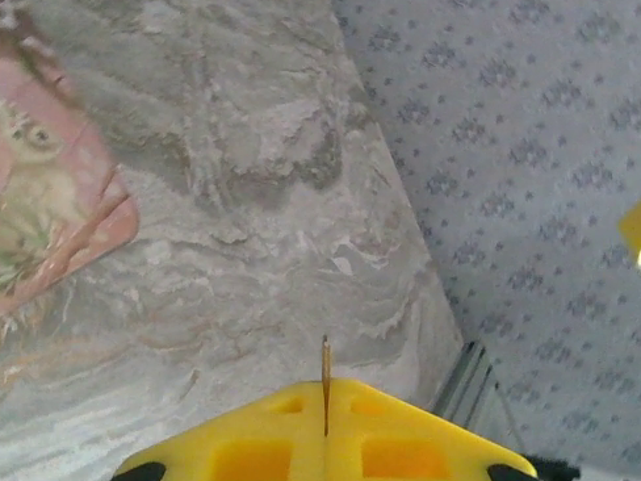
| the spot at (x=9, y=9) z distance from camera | 22 centimeters. |
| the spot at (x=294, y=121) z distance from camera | 55 centimeters. |
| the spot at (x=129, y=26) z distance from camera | 39 centimeters. |
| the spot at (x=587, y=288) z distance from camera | 72 centimeters. |
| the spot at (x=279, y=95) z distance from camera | 54 centimeters. |
